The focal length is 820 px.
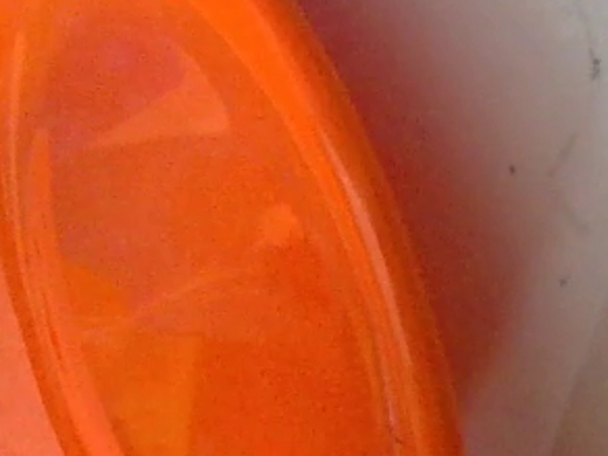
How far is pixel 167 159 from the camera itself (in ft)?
0.390

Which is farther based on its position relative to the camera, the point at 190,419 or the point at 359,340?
the point at 190,419

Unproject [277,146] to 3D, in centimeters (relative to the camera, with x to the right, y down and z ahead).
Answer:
(-0.3, -0.9, 9.7)

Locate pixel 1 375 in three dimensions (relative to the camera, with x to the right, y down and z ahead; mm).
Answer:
(-63, 31, 178)

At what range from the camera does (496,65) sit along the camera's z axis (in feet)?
0.246

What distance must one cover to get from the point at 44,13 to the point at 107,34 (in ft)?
0.049

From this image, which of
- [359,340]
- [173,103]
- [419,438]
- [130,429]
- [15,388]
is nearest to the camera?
[419,438]

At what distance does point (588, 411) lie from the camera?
74 millimetres

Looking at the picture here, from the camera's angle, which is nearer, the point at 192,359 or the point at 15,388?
the point at 192,359

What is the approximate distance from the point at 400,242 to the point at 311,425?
0.045 metres

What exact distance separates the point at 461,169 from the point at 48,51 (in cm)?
8.0

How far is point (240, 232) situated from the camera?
4.27 inches

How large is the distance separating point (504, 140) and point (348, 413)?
0.040 metres

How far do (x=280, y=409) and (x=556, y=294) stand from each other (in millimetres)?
48

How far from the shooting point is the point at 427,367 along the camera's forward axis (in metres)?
0.066

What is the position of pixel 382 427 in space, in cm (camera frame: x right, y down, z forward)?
(0.9, 2.3, 9.2)

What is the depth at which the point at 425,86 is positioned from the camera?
0.082 meters

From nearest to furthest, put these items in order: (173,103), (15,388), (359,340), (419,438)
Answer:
1. (419,438)
2. (359,340)
3. (173,103)
4. (15,388)

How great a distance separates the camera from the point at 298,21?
0.233 ft

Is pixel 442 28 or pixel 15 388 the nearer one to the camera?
pixel 442 28

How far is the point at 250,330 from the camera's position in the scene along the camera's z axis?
111 millimetres

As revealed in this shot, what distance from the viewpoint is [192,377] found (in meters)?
0.128
